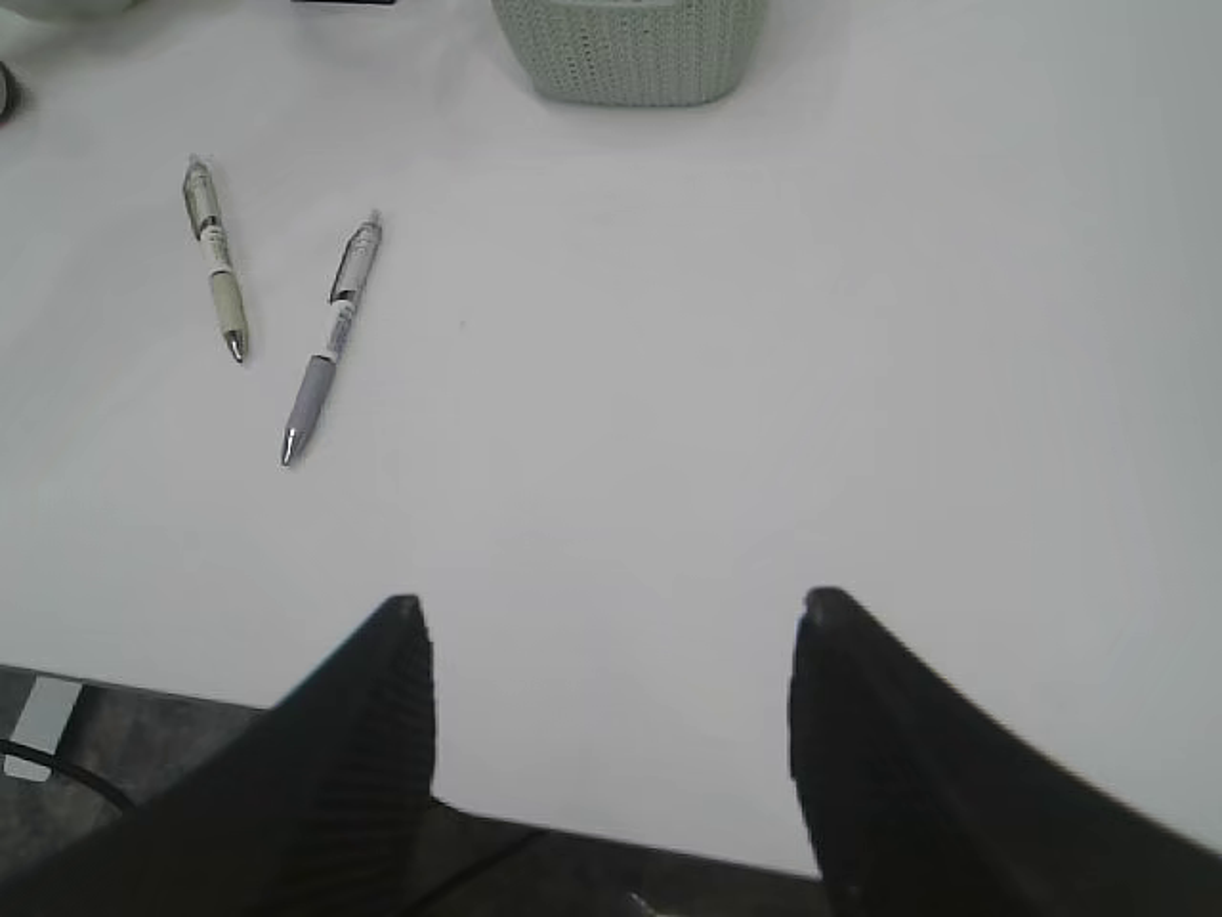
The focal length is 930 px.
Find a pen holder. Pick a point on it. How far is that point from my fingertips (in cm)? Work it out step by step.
Where the fingertips would meet: pixel (605, 619), depth ≈ 12.1 cm
Pen holder: pixel (600, 52), depth ≈ 48.1 cm
Forward = object depth - fingertip depth = 48.1 - 12.1 = 36.0 cm
Right of the fingertips ≈ -0.6 cm
Down from the fingertips ≈ -21.4 cm
Straight-line distance = √(forward² + right² + down²) = √(36.0² + (-0.6)² + (-21.4)²) = 41.9 cm
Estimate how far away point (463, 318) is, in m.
0.47
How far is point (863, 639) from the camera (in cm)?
10.1
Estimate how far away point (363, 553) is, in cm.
41.1
